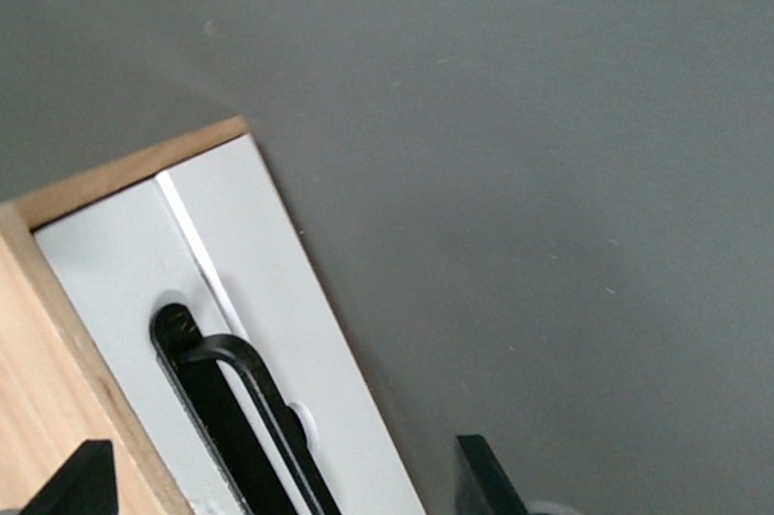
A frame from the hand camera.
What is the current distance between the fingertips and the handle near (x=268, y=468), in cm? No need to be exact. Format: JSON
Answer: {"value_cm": 12}
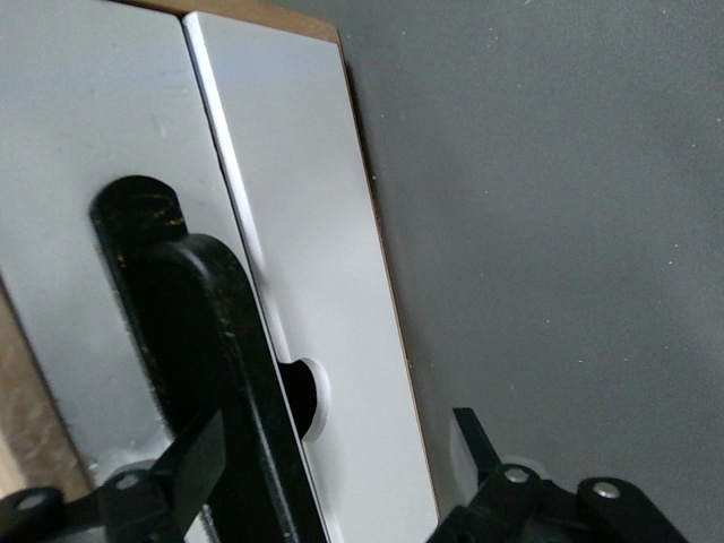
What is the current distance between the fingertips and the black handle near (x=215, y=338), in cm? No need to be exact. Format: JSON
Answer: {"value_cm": 7}
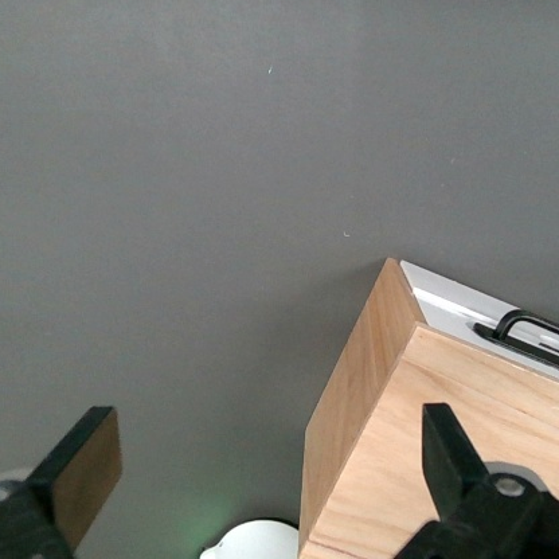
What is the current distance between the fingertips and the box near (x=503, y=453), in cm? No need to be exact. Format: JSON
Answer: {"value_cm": 35}
